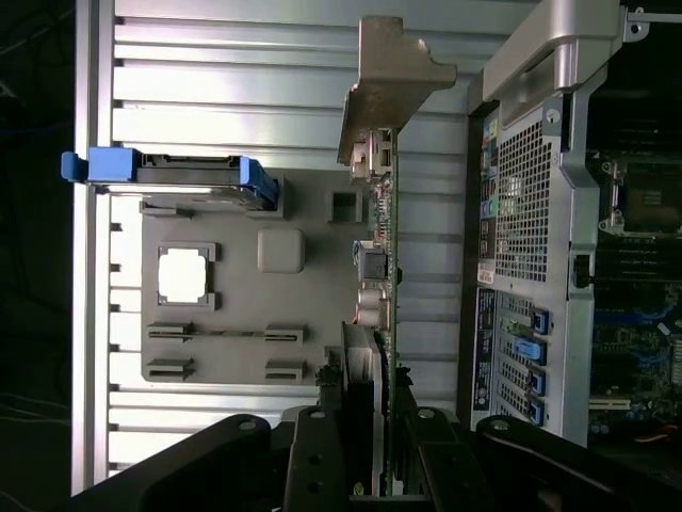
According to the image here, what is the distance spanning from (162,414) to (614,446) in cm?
44.0

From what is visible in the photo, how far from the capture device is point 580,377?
0.250 m

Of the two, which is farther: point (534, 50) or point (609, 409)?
point (609, 409)

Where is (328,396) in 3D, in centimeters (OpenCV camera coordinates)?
(-0.3, 4.0, 12.4)

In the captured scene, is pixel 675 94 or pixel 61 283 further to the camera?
pixel 61 283

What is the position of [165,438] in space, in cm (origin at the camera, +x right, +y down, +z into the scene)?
(-17.6, 17.9, 42.0)

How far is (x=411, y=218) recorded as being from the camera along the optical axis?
412 millimetres

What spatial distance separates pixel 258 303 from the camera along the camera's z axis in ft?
1.338

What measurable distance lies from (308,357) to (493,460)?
32.3 cm

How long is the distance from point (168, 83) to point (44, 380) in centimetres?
125.1

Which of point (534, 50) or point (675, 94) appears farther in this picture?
point (675, 94)

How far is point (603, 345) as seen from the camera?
0.402 m

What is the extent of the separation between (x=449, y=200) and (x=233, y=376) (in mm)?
272

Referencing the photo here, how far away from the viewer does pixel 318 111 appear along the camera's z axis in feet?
1.340

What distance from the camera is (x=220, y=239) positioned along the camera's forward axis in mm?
405

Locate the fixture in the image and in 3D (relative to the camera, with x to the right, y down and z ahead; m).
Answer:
[309, 309], at (-0.029, 0.047, 0.409)

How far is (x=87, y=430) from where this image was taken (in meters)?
0.419

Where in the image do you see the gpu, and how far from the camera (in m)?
(386, 267), 0.146 m

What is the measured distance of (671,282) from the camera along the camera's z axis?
1.313ft
